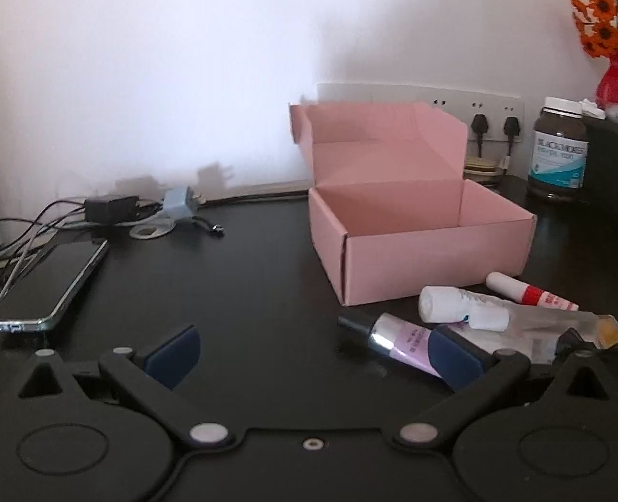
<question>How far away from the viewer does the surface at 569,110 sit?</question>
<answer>402 millimetres</answer>
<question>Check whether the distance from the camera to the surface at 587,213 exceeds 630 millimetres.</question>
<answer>no</answer>
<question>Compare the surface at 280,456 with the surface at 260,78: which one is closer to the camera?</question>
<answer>the surface at 280,456</answer>
